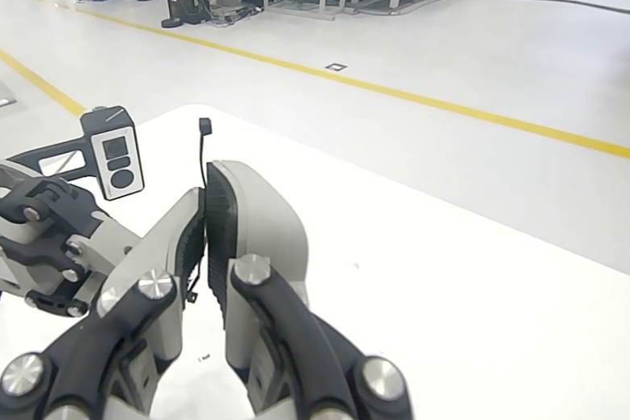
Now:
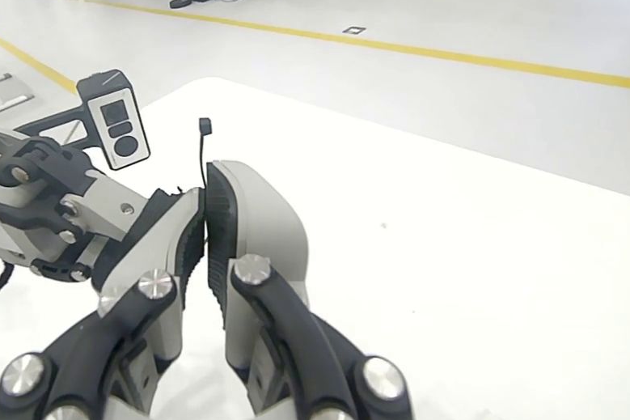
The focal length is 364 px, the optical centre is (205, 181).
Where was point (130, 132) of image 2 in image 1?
[128, 166]
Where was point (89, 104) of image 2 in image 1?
[92, 139]
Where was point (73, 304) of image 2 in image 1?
[50, 327]
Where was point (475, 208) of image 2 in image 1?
[441, 256]
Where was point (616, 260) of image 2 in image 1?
[562, 315]
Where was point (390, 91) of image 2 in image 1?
[366, 128]
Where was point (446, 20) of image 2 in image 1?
[420, 66]
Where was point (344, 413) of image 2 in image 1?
on the gripper
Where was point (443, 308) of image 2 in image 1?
[409, 352]
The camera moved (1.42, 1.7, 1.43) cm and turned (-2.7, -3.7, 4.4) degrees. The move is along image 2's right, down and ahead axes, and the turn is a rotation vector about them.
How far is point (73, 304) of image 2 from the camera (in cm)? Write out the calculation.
In image 1: (50, 327)
Lens distortion: small
Corrected for the turn = (50, 327) rotated by (2.7, 3.7, -4.4) degrees = (90, 314)
Disparity in x = 90 − 73 = 17 px
Pixels from centre = 90 − 205 = -115 px
Depth = (focal length × move right − pixels from centre × move ahead) / disparity = (364 × 1.42 − (-115) × 1.43) / 17 = (516.88 − (-164.45)) / 17 = 681.33 / 17 = 40.1 cm
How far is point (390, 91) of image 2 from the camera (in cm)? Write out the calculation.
In image 1: (366, 128)
Lens distortion: small
Corrected for the turn = (366, 128) rotated by (2.7, 3.7, -4.4) degrees = (391, 95)
Disparity in y = 95 − 91 = 4 px, too small to triangulate
Estimated depth ≈ 185.8 cm
